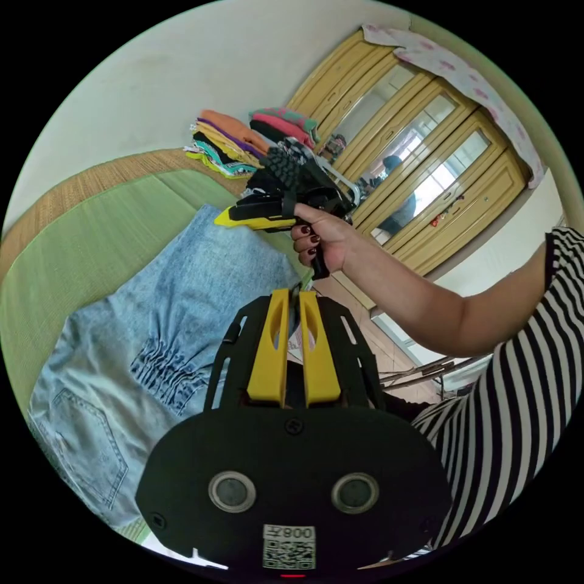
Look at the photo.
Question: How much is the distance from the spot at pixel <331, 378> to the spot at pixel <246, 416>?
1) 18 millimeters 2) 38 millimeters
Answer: 2

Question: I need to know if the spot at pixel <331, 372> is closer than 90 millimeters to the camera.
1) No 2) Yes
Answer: 2

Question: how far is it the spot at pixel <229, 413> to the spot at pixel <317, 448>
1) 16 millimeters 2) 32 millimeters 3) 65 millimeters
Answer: 2

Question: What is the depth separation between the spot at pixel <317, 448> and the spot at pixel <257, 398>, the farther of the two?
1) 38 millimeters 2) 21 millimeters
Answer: 2

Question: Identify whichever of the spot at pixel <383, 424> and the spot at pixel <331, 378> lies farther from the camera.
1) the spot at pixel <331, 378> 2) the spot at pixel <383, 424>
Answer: 1

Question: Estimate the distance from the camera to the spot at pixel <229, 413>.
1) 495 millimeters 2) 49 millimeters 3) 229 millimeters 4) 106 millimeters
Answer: 2

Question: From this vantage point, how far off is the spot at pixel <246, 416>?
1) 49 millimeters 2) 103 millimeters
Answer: 1

